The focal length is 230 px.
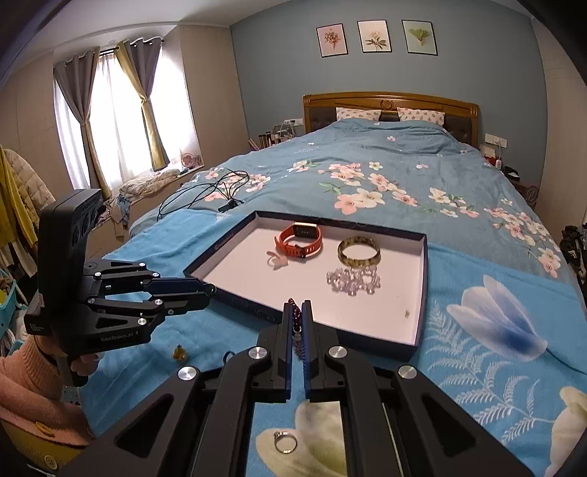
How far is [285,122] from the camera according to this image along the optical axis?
2350 millimetres

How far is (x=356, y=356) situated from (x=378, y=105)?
228.3cm

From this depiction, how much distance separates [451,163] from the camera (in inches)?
36.14

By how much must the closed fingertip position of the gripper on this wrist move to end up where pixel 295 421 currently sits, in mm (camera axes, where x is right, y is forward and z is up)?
(0, 22, -104)

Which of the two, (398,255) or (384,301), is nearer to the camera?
(384,301)

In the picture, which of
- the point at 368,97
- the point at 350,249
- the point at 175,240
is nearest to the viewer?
the point at 350,249

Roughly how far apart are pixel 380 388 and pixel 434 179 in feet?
3.24

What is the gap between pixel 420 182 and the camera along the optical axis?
2.491ft

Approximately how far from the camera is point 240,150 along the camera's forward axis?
271.4cm

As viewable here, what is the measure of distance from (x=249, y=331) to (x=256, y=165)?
3.611 feet

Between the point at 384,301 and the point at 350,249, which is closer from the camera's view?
the point at 384,301

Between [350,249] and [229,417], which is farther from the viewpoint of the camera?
[350,249]

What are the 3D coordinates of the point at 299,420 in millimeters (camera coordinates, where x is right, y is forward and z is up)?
(4, 152, -139)

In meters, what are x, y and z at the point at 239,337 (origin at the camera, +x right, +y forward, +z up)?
(-0.060, 0.231, -0.091)

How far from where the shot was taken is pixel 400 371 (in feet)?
0.21

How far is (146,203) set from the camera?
181.8cm

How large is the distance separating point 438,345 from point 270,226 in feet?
1.07

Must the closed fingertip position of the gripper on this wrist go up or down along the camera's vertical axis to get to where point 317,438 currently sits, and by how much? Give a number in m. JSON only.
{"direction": "down", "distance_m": 0.112}

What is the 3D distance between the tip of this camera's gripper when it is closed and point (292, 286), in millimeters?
153

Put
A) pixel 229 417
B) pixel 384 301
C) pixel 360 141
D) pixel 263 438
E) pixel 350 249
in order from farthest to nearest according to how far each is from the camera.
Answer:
pixel 360 141, pixel 350 249, pixel 384 301, pixel 263 438, pixel 229 417

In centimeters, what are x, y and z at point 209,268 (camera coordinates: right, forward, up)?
(-13.1, 32.7, -2.2)

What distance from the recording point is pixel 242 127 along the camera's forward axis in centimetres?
261.0

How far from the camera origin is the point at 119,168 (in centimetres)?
174.7

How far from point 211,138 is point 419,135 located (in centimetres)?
219.6

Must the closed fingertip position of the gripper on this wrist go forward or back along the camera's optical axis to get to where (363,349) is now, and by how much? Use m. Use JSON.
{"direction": "forward", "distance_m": 0.064}

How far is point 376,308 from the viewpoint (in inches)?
9.29

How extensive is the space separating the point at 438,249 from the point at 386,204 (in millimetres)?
300
